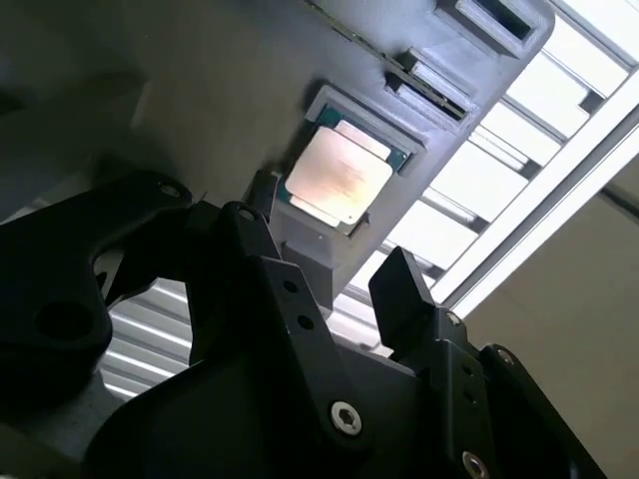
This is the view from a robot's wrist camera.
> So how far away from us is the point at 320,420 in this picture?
approximately 0.058 metres
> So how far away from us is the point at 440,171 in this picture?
approximately 0.201 metres
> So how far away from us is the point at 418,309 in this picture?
approximately 0.127 metres
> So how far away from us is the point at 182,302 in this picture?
approximately 0.261 metres
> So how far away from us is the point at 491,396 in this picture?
approximately 0.101 metres
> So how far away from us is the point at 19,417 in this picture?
approximately 0.052 metres
